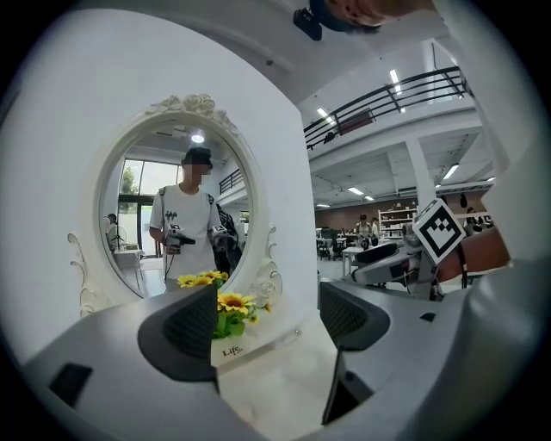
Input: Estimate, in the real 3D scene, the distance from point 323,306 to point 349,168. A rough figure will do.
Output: 3.76 m
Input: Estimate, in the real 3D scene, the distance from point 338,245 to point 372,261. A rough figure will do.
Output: 5.43 m
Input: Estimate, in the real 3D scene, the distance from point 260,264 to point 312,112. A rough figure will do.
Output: 5.30 m
